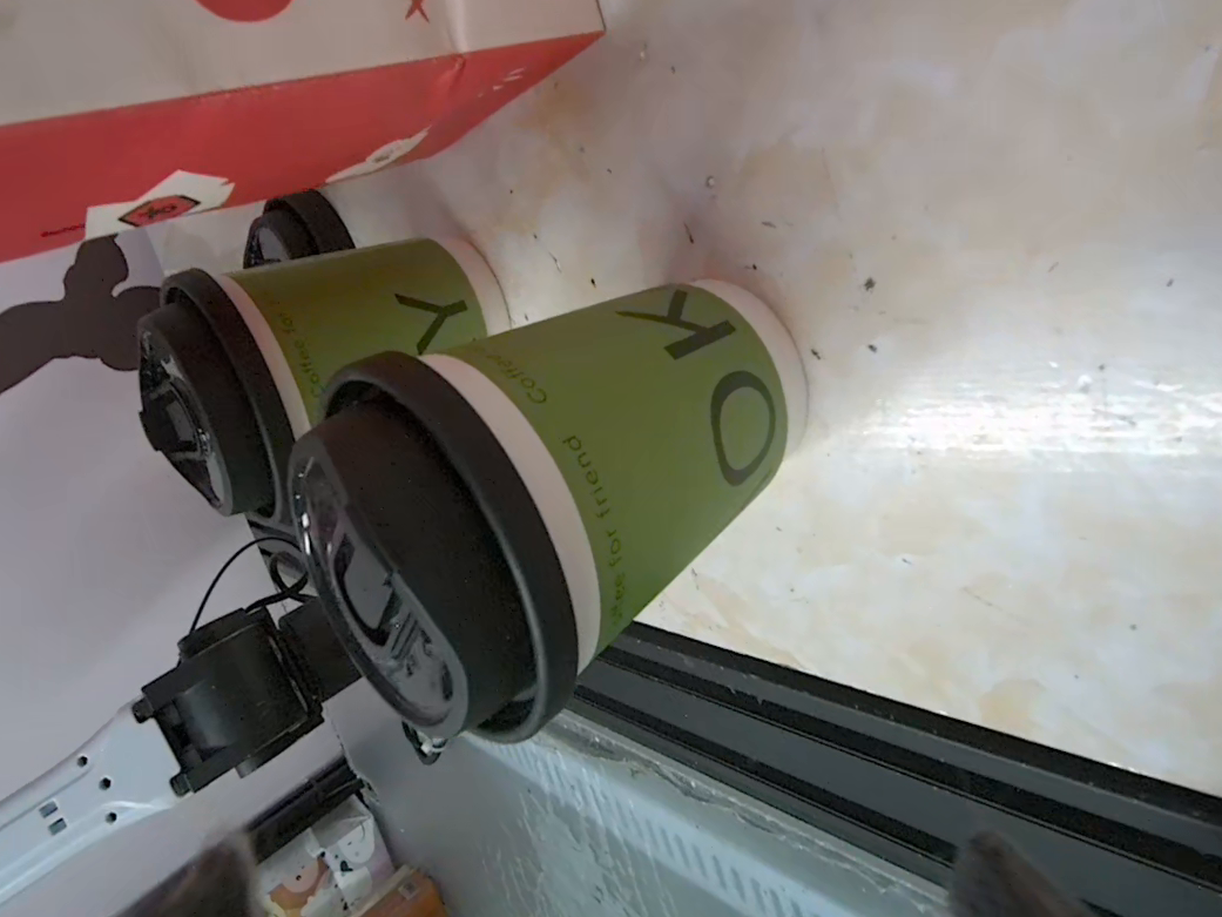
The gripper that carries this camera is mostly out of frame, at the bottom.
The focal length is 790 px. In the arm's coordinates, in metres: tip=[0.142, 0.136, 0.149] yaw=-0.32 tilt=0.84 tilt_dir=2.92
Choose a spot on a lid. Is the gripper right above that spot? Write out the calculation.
Lid: at (438, 575)
Spot straight below the gripper: (1065, 435)
Gap right in the picture ~ -0.065 m
Gap up in the picture ~ -0.008 m
Picture right, in the arm's axes = (cos(yaw), sin(yaw)) = (cos(-0.32), sin(-0.32)) = (0.949, -0.315)
Picture up, in the arm's axes = (-sin(yaw), cos(yaw)) = (0.315, 0.949)
Move = gap right * picture right + gap up * picture up = -0.065 * (0.949, -0.315) + (-0.008) * (0.315, 0.949) = (-0.064, 0.013) m
Goal = tip + move = (0.142, 0.136) + (-0.064, 0.013) = (0.078, 0.149) m
Distance to move = sqrt((-0.064)**2 + 0.013**2) = 0.065 m
Lined up (within 0.02 m)? 0.065 >= 0.02, so no
